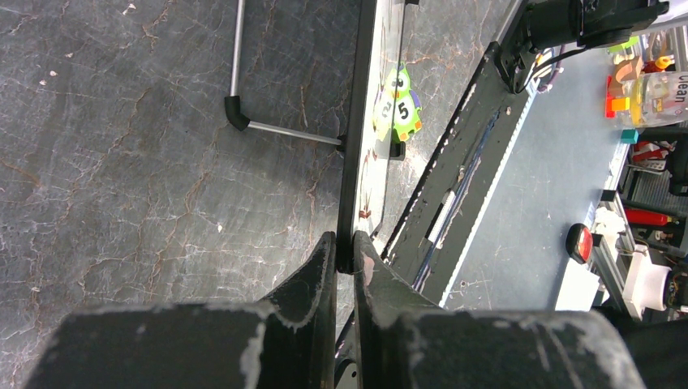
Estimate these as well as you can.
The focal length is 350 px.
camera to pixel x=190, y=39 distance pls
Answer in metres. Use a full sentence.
Seen from the camera, pixel x=190, y=39 lies at a depth of 0.235 metres.
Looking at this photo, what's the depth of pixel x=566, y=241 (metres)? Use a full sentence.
In camera coordinates, pixel x=566, y=241 has a depth of 0.661 metres.
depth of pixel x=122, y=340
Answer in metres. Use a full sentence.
Pixel x=122, y=340 sits 0.033 metres from the camera.
